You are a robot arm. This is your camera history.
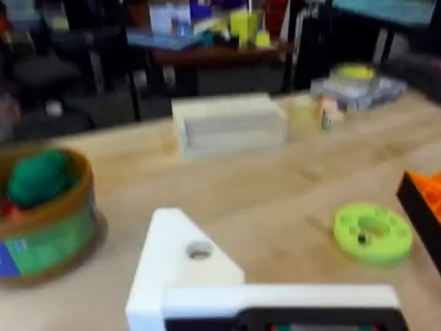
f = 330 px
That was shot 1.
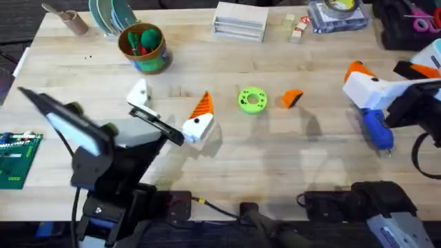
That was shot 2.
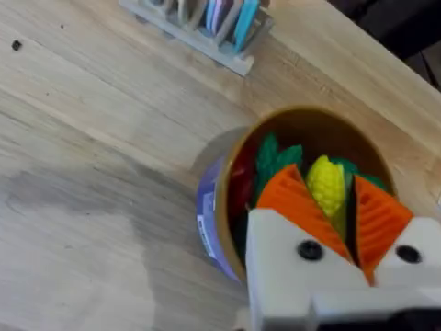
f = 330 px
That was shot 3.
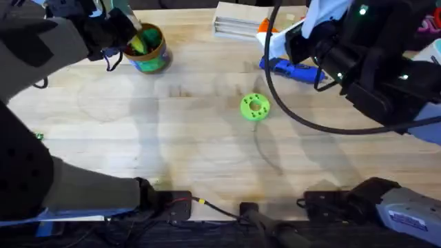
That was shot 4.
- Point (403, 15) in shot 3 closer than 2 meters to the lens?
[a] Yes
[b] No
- [a] Yes
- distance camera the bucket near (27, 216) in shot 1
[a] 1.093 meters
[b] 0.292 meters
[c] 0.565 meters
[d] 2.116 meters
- [b] 0.292 meters
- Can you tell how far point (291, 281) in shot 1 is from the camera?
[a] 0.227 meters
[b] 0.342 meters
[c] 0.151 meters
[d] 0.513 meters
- [b] 0.342 meters
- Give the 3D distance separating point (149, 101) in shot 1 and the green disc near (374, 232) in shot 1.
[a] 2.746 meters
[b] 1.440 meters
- [a] 2.746 meters
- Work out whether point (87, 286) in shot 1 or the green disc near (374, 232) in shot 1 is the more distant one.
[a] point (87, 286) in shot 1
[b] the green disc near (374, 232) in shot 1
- [b] the green disc near (374, 232) in shot 1
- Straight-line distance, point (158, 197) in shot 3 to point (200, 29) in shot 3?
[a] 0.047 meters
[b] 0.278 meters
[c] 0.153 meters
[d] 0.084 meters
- [c] 0.153 meters
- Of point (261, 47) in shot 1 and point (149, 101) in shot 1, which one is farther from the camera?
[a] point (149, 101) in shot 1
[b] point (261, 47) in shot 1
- [a] point (149, 101) in shot 1
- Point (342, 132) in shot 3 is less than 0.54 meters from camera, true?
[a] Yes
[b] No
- [a] Yes
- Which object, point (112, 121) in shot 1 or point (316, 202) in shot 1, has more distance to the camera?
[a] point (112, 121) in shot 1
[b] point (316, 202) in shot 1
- [a] point (112, 121) in shot 1
